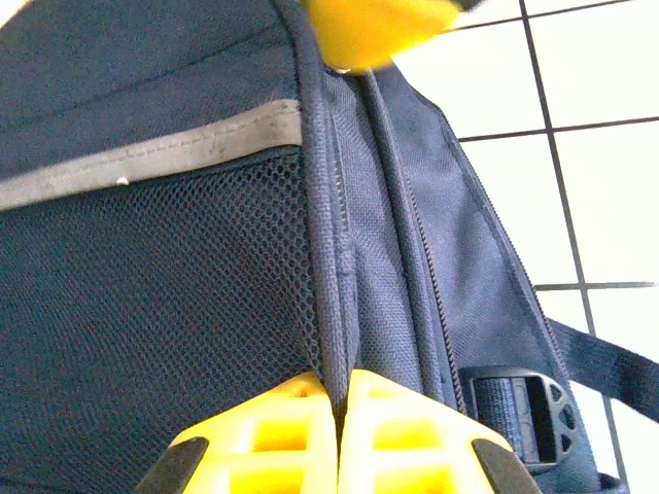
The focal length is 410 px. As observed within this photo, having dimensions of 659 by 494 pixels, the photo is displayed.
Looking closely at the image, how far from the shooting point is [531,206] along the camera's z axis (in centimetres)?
23.2

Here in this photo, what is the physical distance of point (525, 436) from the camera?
0.426 feet

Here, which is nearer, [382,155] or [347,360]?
[347,360]

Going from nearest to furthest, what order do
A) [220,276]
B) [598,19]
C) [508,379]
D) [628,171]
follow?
[220,276] < [508,379] < [628,171] < [598,19]

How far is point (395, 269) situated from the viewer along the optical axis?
0.356 feet

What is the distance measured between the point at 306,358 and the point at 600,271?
192 mm

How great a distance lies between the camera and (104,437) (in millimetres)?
124

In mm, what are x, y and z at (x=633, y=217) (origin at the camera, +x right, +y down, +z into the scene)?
(164, -17, 216)

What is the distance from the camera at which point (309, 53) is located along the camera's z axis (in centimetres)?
8.3

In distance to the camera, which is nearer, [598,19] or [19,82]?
[19,82]

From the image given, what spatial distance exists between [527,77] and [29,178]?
0.281m

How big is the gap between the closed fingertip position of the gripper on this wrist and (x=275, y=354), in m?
0.017

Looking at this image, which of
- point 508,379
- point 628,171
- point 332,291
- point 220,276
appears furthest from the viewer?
point 628,171

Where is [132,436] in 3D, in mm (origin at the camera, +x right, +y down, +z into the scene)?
(-58, 56, 119)

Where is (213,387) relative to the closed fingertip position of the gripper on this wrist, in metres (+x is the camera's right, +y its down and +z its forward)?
(-0.031, 0.002, 0.012)

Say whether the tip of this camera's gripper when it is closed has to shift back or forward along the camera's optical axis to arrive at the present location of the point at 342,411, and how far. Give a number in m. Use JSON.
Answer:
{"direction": "back", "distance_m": 0.019}

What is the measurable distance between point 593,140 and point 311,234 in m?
0.233

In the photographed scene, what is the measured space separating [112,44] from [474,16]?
0.273m

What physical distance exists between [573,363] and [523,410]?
0.265 feet

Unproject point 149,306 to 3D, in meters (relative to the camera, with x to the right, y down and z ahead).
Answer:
(-0.050, 0.016, 0.114)

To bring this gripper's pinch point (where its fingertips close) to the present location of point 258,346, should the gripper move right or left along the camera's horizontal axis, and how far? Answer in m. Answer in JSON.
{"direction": "left", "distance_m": 0.018}

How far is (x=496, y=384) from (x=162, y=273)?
111mm

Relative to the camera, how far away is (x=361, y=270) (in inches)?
3.87

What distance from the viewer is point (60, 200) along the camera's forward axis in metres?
0.125

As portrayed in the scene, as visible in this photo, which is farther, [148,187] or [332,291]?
[148,187]

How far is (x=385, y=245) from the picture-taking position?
0.356 feet

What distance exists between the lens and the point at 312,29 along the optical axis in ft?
0.284
